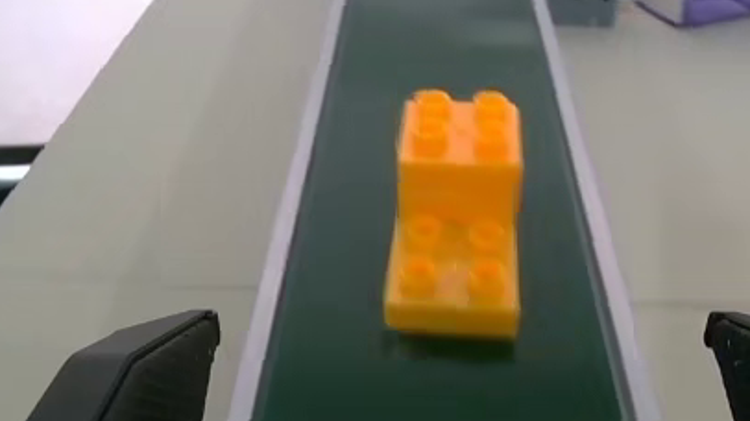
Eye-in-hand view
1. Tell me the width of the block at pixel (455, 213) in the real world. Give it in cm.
approx. 2.8 cm
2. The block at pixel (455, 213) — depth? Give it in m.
approx. 0.171 m
